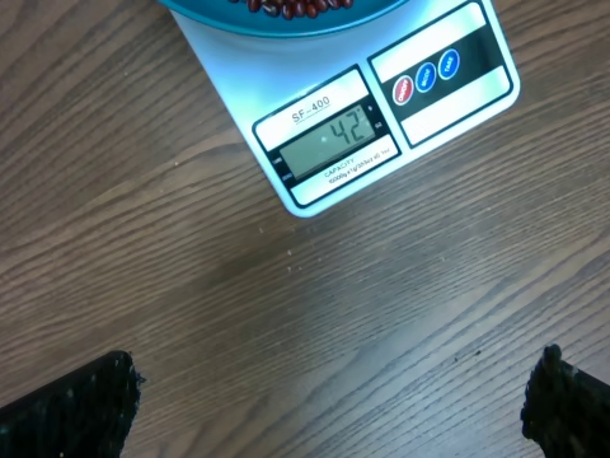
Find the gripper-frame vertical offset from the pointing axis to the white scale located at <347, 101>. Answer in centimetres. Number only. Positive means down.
-4

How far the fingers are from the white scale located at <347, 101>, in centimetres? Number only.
17

